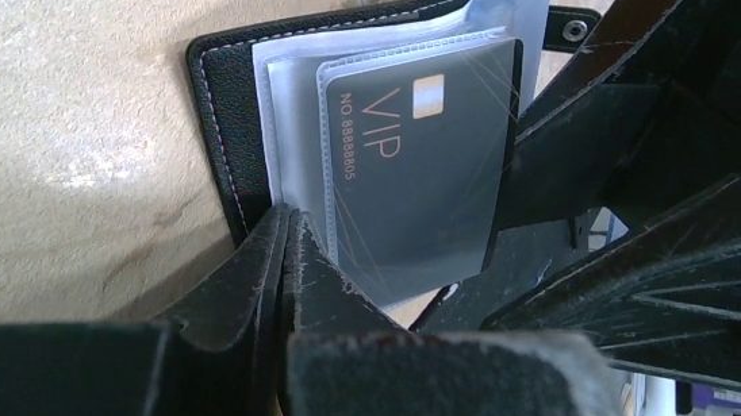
Pushing the card holder at x=219, y=56 from its left side in the image, would it travel toward the middle or the edge of the photo? Return JSON. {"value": "the middle"}
Does hugging the left side of the frame give more or less clearance from the card holder at x=219, y=56 than hugging the right side? Return JSON. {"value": "less"}
